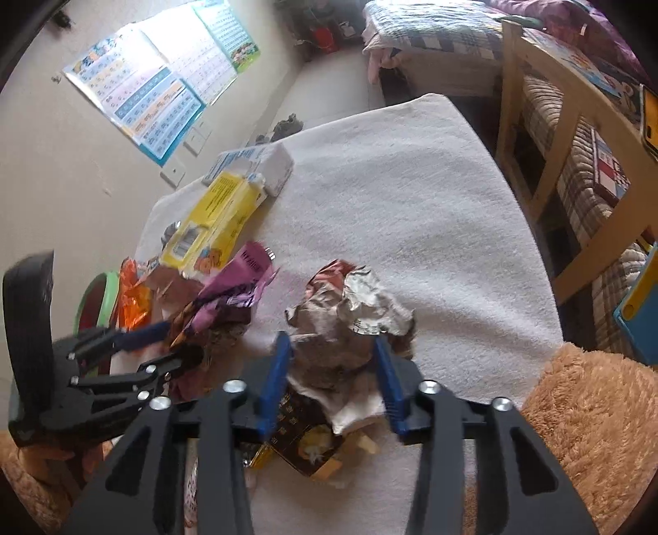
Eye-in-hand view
### How far is the point at (354, 492) from me, looking through this camera? Tell me briefly.
Its depth is about 5.0 inches.

### Between the point at (216, 316) and the point at (456, 197), which is at greater depth? Tell me briefly.
I'd go with the point at (456, 197).

### The point at (240, 224) and the point at (221, 135): which of them is farther from the lens? Tell me briefly.
The point at (221, 135) sits farther back.

### Checking: how far is the point at (139, 355) from the point at (221, 135)? Tell me briefly.
Roughly 40.4 inches in a straight line.

### The point at (354, 492) from the point at (456, 197), distance? Tell me briefly.
~9.5 inches

### how far apart the point at (240, 224) and the point at (369, 322)
Tell me briefly.
It comes to 6.1 inches.

### Tell me whether the point at (139, 355) is closer to the camera than the point at (369, 322).
No

